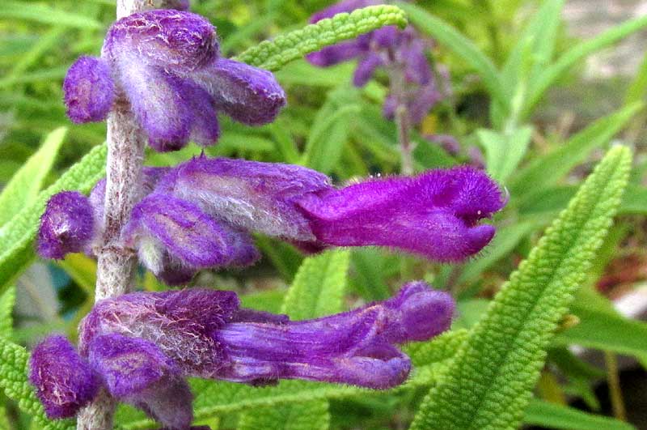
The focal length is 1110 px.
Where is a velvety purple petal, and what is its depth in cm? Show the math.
Pixel: (410, 214)
Edge pixels: (306, 215), (502, 206)
Span in pixels = sqrt((502 - 306)^2 + (215 - 206)^2) = 196 px
Actual span ≈ 1.3 cm
Depth = focal length * actual span / span in pixels = 1110 * 1.3 / 196 = 7.4 cm
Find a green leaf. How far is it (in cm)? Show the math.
Pixel: (321, 36)
Edge pixels: (235, 58), (400, 10)
Span in pixels = sqrt((400 - 235)^2 + (58 - 10)^2) = 172 px
Actual span ≈ 1.2 cm
Depth = focal length * actual span / span in pixels = 1110 * 1.2 / 172 = 7.7 cm
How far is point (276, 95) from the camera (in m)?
0.07
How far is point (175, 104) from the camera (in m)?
0.07
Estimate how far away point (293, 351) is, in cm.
7.3
